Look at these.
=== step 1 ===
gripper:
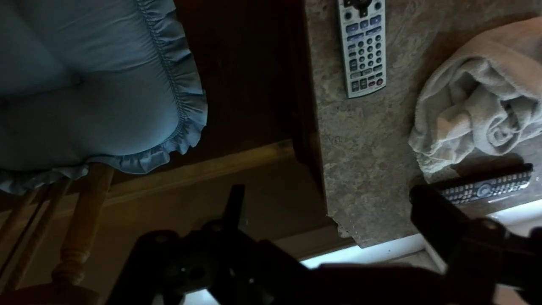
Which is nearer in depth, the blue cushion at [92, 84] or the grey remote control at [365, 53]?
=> the grey remote control
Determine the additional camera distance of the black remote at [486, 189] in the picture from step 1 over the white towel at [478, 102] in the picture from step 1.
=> 4.9 in
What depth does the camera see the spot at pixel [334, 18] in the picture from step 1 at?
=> 13.4 in
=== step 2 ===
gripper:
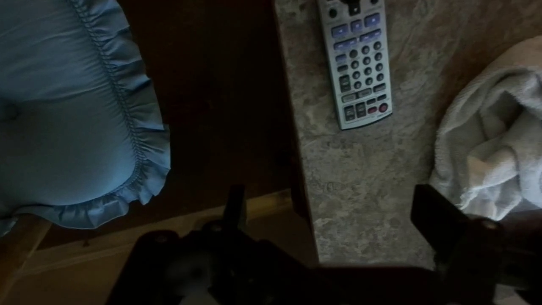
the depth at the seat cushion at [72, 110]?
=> 13.8 in
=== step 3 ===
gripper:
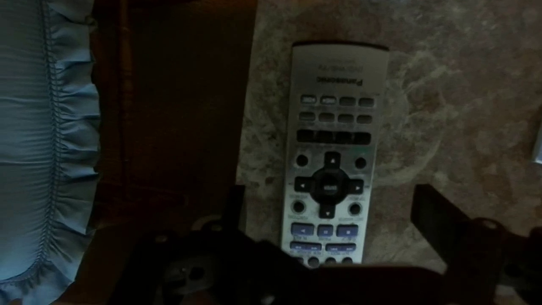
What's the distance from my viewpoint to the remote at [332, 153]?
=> 6.4 in
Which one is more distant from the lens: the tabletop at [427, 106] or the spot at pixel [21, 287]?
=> the spot at pixel [21, 287]
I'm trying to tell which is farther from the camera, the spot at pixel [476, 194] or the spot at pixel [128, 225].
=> the spot at pixel [128, 225]
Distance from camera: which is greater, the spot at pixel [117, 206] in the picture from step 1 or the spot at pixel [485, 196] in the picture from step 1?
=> the spot at pixel [117, 206] in the picture from step 1
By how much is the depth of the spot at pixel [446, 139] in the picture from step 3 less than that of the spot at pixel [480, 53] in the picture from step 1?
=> 6.3 in
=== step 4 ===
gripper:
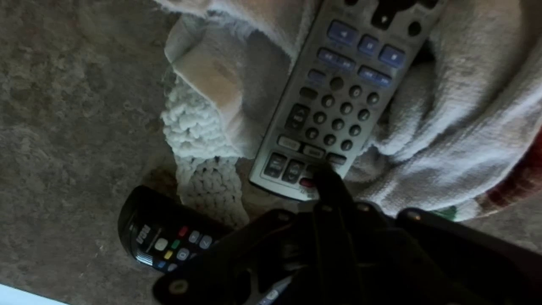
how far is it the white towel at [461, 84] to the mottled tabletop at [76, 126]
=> 8.6 in
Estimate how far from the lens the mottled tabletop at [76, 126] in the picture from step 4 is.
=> 7.9 in
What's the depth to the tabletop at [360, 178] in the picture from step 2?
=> 12.9 in
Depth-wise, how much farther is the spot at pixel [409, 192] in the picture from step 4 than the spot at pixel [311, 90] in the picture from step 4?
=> 1.4 in
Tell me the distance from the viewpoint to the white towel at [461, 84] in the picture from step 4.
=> 5.4 in
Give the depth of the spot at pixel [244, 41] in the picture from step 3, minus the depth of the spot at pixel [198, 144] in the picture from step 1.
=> -12.3 in
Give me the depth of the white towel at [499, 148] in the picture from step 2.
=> 11.3 in
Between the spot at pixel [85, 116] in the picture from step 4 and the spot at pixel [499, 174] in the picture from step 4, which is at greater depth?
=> the spot at pixel [85, 116] in the picture from step 4
